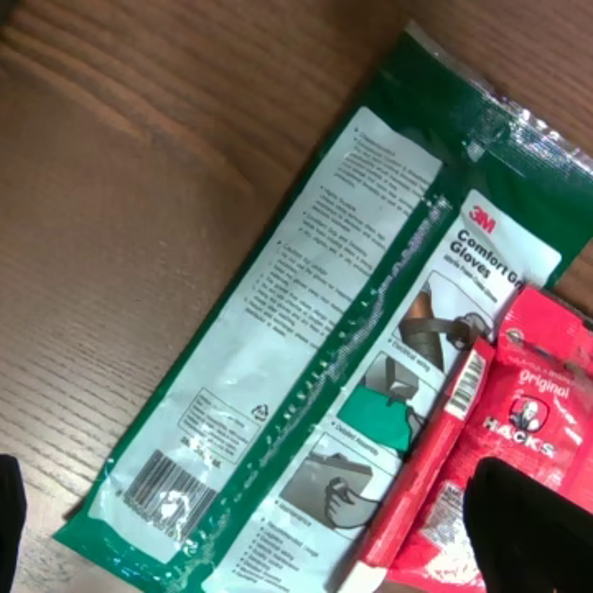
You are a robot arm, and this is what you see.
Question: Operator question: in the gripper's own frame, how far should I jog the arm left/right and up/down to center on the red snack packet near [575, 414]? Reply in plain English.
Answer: Aligning the claw with the red snack packet near [575, 414] in gripper coordinates takes 6.2 inches to the right and 3.4 inches down.

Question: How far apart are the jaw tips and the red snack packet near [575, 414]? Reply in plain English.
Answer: Straight-line range from the fingertips to the red snack packet near [575, 414]: 8.6 inches.

